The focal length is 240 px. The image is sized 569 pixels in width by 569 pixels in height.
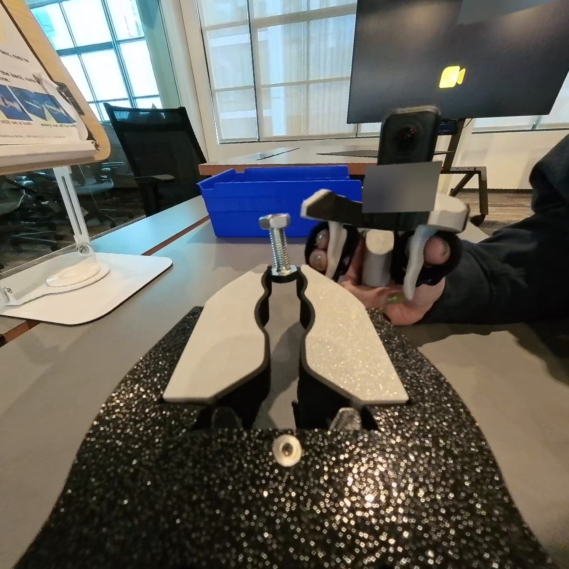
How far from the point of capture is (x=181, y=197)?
1.407 m

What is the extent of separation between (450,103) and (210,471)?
3.080 meters

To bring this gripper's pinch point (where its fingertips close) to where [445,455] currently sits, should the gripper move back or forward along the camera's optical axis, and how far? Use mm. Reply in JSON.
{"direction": "back", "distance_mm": 92}

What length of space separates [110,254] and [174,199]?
1109 mm

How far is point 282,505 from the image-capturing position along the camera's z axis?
43mm

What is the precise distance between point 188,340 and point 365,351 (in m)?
0.059

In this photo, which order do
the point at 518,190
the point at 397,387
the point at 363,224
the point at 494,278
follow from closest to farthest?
1. the point at 397,387
2. the point at 363,224
3. the point at 494,278
4. the point at 518,190

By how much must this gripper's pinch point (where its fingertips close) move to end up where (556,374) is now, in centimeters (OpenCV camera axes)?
(21.7, 8.0, 4.6)

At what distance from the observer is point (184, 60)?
3.393 meters

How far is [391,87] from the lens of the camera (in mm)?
2184

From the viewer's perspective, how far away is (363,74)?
218.3 centimetres

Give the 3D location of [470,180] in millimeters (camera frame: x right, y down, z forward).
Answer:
(2644, -1473, 3394)

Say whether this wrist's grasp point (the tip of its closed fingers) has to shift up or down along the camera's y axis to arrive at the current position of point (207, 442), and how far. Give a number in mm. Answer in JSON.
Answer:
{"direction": "down", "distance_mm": 43}

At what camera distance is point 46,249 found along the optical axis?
7.291 ft

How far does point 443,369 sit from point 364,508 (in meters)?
0.197

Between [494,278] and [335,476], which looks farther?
[494,278]

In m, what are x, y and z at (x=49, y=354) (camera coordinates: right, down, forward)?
(-0.223, 0.067, 0.227)

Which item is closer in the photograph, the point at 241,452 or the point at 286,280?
the point at 241,452

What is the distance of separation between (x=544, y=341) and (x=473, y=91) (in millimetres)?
2905

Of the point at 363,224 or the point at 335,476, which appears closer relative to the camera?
the point at 335,476

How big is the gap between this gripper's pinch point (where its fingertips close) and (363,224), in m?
0.074

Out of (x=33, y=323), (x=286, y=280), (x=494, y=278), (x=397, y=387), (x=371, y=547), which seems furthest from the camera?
(x=33, y=323)

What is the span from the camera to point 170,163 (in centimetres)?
135.1

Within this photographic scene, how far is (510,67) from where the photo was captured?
1961mm

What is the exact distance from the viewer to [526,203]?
296.7 cm

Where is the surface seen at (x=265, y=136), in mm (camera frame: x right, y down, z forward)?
(-307, -2374, 3836)

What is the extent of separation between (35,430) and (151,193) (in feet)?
3.858
